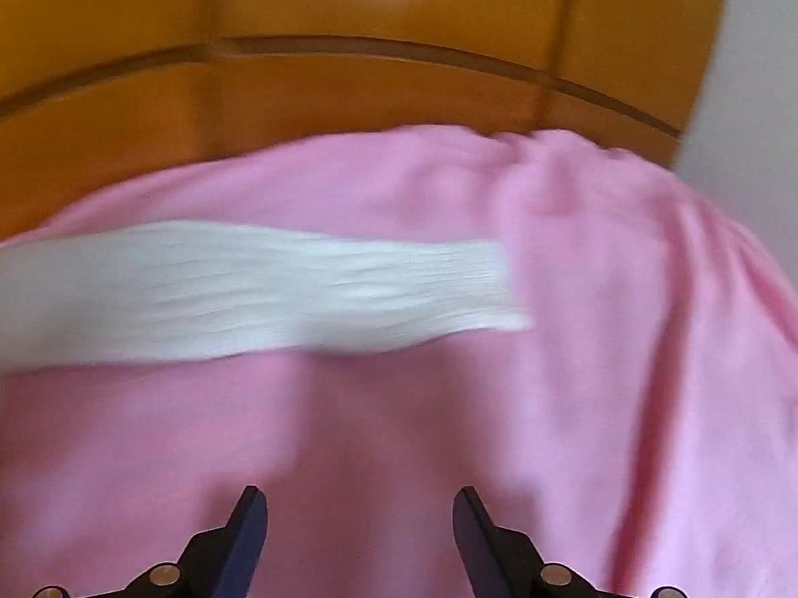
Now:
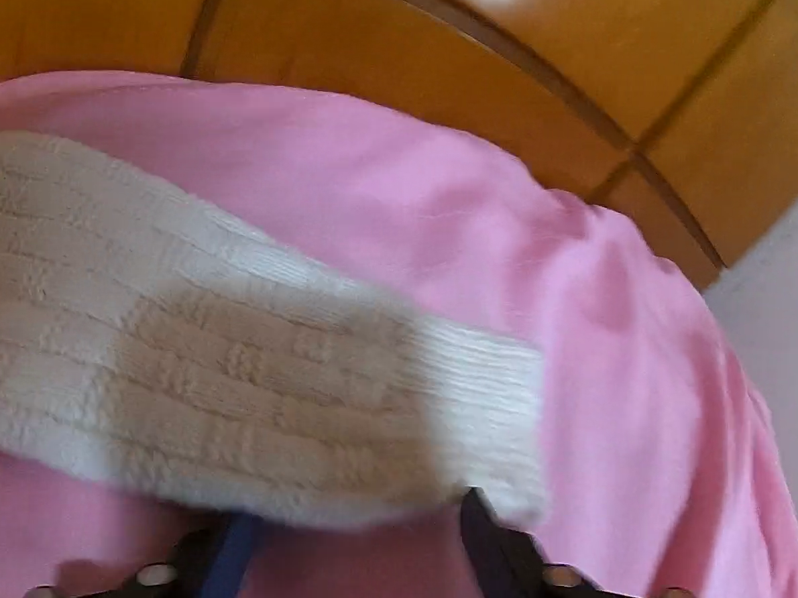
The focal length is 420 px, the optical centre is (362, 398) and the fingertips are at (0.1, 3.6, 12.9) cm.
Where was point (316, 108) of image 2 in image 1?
[304, 151]
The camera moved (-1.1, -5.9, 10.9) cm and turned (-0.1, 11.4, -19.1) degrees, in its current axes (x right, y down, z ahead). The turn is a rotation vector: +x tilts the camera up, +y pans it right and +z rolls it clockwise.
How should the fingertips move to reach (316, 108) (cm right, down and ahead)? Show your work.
Same point in image 1: (304, 151)
Lens distortion: too large to triangulate
Depth by eye ≈ 19.6 cm
Right of the camera ≈ -2.6 cm
Down from the camera ≈ -16.6 cm
From the fingertips = (right, down, depth) − fingertips = (-2.6, -16.6, 19.6) − (0.1, 3.6, 12.9) = (-2.7, -20.2, 6.7) cm
Between the fingers? no
